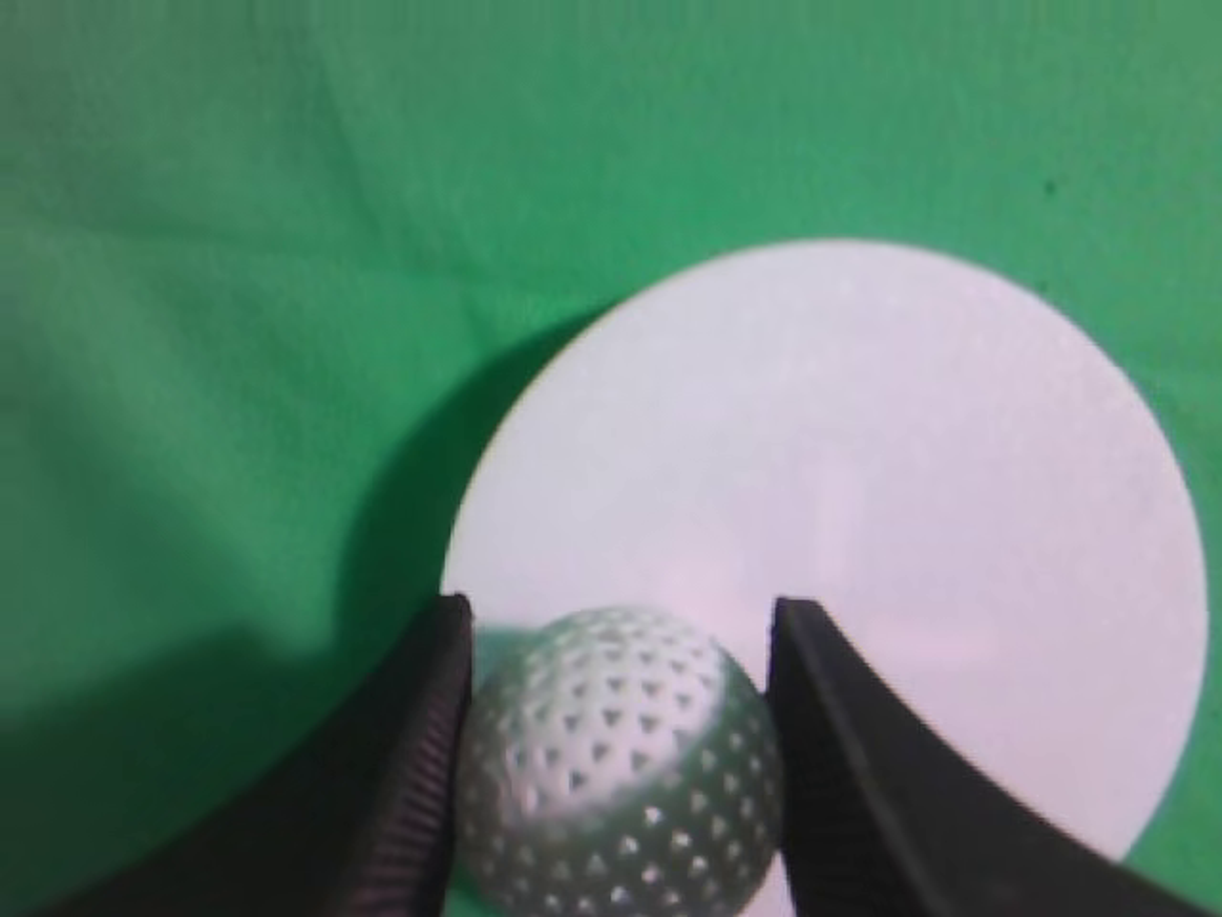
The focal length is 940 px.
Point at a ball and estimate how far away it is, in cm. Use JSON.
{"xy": [623, 763], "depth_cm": 9.7}
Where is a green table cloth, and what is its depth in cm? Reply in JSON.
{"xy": [230, 285], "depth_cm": 16.5}
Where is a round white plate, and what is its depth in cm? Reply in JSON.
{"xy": [898, 499], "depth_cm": 14.7}
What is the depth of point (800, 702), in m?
0.097
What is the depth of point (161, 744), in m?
0.167
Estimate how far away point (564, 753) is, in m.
0.099
